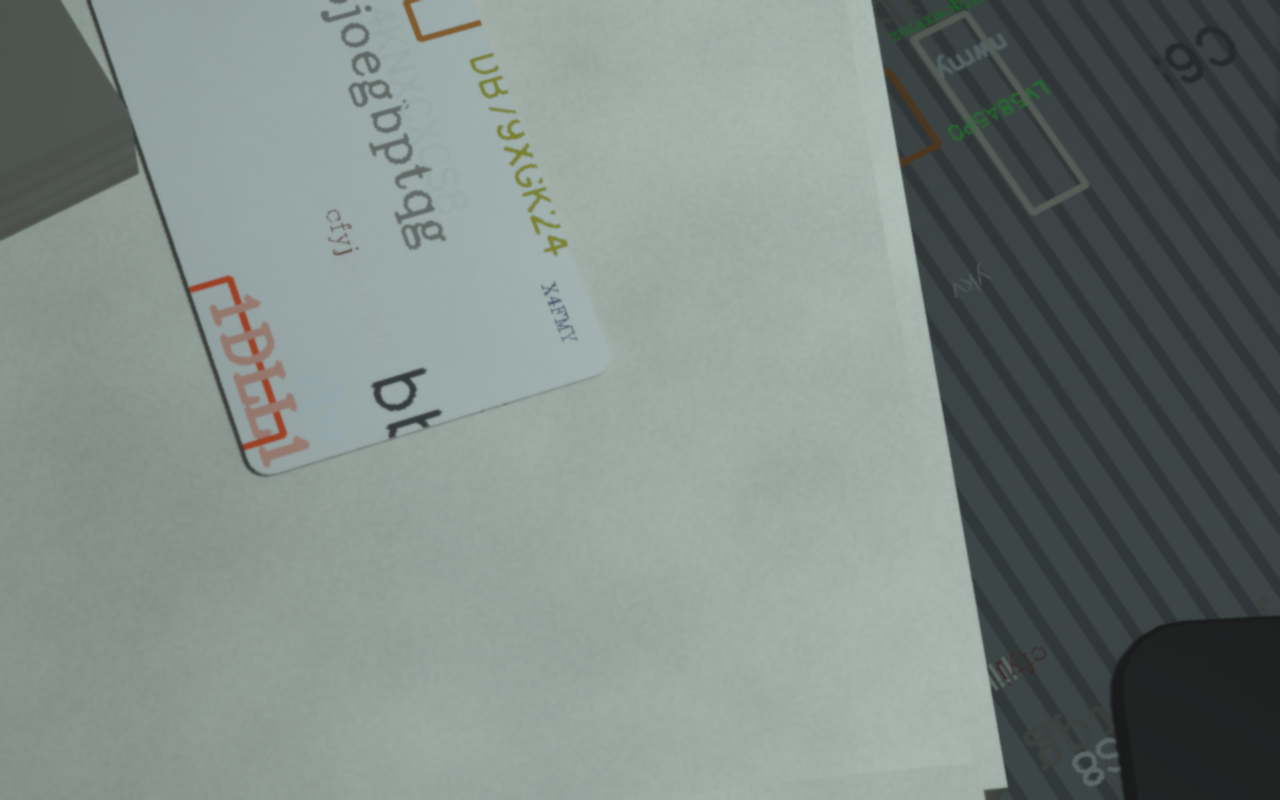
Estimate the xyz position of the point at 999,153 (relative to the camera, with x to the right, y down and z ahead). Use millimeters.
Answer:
(125, -86, 1083)

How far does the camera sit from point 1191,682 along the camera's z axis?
100.2 cm

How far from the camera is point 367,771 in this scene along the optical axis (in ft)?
1.381

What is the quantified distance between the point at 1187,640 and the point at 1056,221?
0.519 ft

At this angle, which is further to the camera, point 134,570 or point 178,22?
point 178,22

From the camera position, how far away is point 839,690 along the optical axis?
16.95 inches

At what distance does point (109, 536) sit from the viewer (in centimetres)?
43.1

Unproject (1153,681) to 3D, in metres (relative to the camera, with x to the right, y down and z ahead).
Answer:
(0.165, 0.091, 1.001)

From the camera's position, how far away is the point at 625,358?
0.447m

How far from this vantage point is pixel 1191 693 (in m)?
1.001

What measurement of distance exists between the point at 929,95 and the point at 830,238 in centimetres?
64.2

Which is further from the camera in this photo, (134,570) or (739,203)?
(739,203)

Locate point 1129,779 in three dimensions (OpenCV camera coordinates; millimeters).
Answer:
(156, 121, 989)

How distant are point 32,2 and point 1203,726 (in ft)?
2.089

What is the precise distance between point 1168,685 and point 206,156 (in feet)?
1.996

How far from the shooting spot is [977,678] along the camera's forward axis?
43.3 cm

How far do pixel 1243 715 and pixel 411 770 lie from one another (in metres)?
0.622

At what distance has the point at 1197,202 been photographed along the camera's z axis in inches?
42.58

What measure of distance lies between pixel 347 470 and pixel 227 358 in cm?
2.4

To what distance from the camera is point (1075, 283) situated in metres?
1.066
